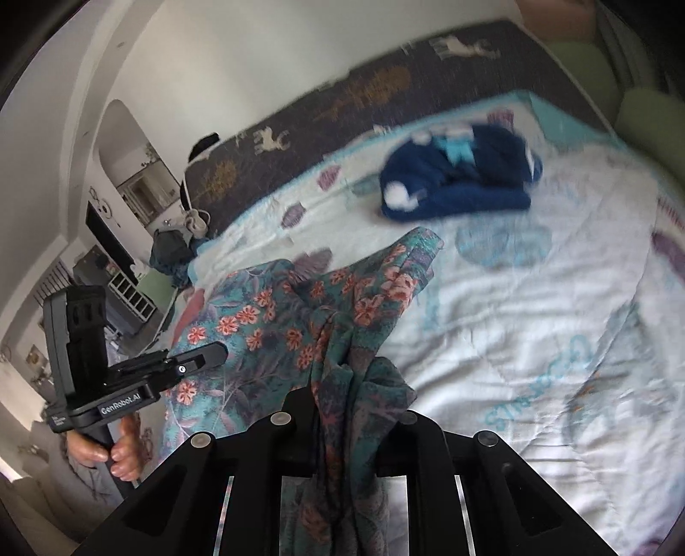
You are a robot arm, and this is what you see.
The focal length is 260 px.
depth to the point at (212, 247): 108.5 centimeters
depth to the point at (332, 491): 7.7 centimeters
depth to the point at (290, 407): 8.9 centimeters
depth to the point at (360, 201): 66.5 centimeters
